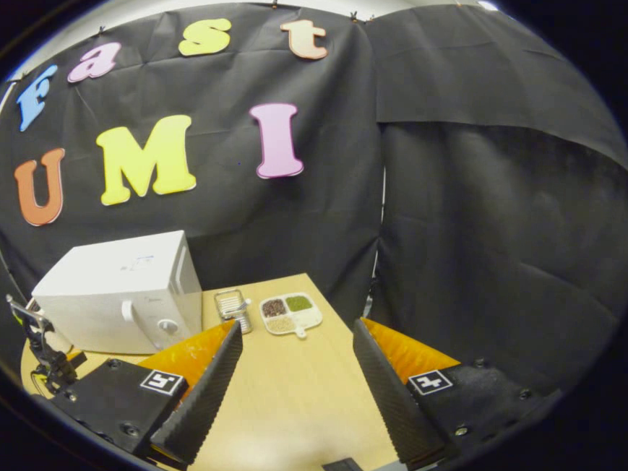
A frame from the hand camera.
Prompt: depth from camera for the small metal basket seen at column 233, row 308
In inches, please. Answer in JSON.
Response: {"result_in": 23.4}

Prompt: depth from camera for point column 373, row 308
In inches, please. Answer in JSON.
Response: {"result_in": 49.9}

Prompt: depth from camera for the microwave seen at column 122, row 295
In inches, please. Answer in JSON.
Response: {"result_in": 12.3}

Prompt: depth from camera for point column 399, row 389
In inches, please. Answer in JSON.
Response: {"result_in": 2.6}

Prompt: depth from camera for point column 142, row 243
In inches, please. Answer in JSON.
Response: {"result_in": 20.4}

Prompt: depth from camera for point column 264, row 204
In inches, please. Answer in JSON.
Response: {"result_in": 32.1}

